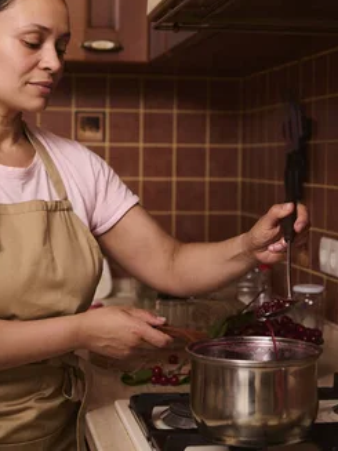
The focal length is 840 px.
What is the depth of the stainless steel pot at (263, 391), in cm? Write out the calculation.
Endpoints: (189, 391), (317, 391)
Actual size ≈ 15.0 cm
Size in pixels = 317 − 189 = 128 px
Depth = focal length × actual size ÷ size in pixels = 840 × 15.0 ÷ 128 = 98.4 cm
